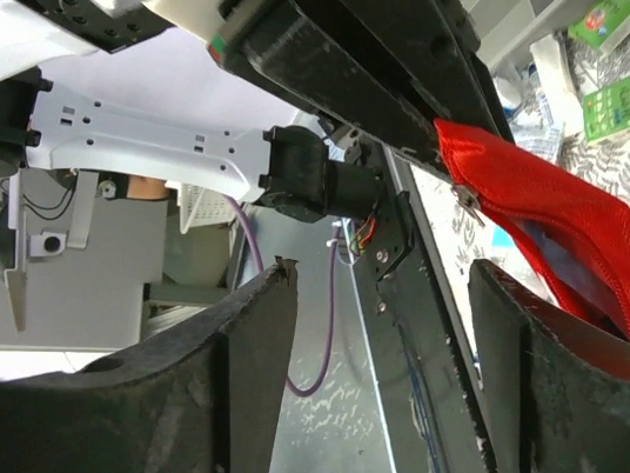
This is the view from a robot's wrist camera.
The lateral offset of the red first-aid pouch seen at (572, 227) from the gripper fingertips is 2.1 inches right.
